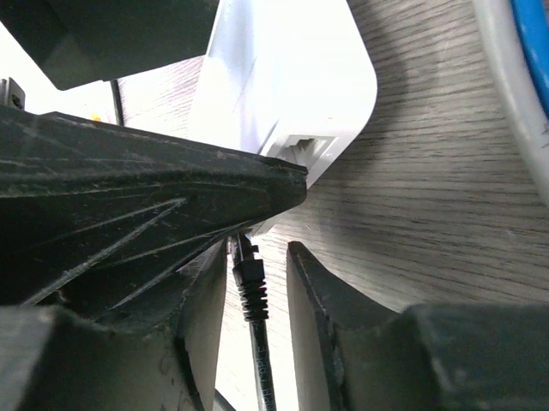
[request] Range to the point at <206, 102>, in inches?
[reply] 5.7 inches.
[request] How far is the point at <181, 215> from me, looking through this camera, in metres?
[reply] 0.093 metres.
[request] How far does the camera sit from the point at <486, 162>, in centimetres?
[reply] 9.6 centimetres.
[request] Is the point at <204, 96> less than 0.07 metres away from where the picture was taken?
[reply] No.
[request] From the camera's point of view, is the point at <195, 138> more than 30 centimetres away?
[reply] No.
